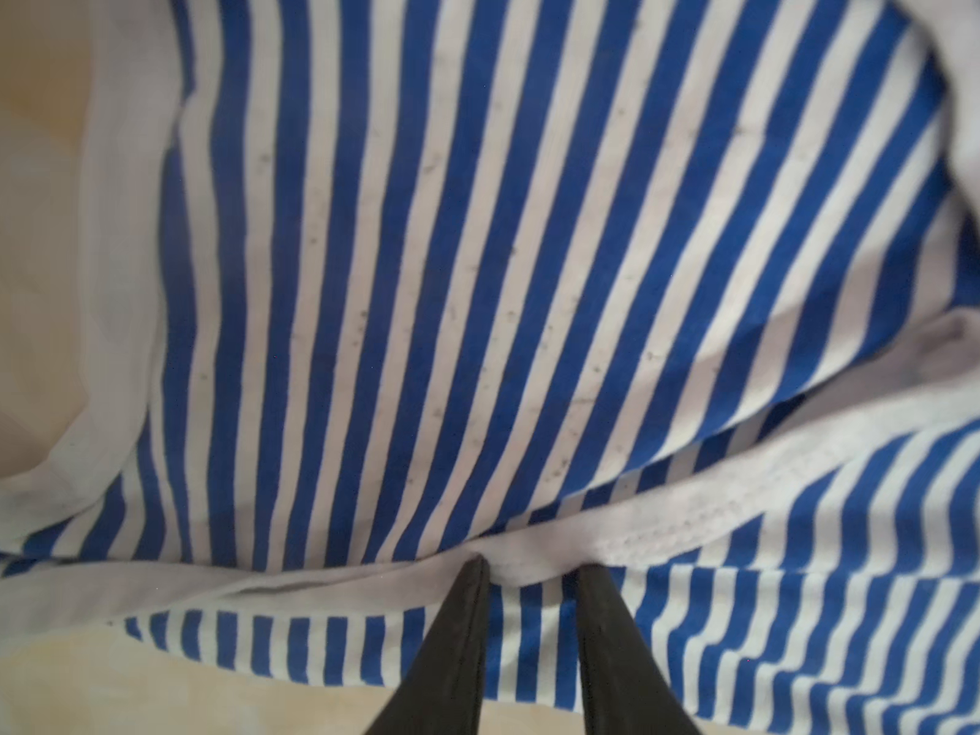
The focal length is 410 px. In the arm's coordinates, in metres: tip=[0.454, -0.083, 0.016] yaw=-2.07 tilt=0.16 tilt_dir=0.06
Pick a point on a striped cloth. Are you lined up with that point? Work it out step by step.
Striped cloth: at (535, 238)
Where the gripper would land: (523, 589)
Offset right in the picture: about 0.002 m
Offset up in the picture: about 0.073 m
Picture right, in the arm's axes = (cos(yaw), sin(yaw)) = (cos(-2.07), sin(-2.07)) = (-0.479, -0.878)
Picture up, in the arm's axes = (-sin(yaw), cos(yaw)) = (0.878, -0.479)
Move = offset right * picture right + offset up * picture up = 0.002 * (-0.479, -0.878) + 0.073 * (0.878, -0.479) = (0.063, -0.037) m
Target = tip + move = (0.454, -0.083) + (0.063, -0.037) = (0.517, -0.120) m
Distance to move = sqrt(0.063^2 + (-0.037)^2) = 0.073 m
Lined up (within 0.02 m)? 0.073 >= 0.02, so no
